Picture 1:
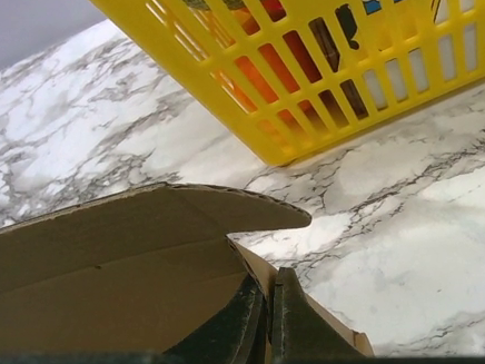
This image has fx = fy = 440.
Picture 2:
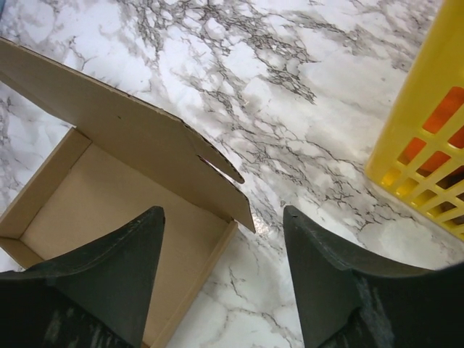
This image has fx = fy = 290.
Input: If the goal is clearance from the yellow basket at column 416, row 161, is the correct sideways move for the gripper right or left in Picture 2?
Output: left
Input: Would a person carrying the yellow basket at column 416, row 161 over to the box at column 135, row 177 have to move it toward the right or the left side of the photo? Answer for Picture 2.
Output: left
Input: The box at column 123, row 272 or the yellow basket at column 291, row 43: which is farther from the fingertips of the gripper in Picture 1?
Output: yellow basket
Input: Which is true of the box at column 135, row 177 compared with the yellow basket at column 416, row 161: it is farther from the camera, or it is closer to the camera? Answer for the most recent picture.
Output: farther
